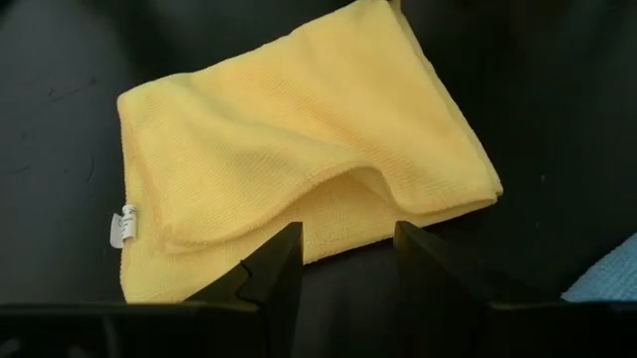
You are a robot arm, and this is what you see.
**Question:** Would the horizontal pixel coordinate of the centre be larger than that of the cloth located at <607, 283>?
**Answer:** No

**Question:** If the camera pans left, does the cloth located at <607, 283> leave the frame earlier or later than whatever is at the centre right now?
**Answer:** Earlier

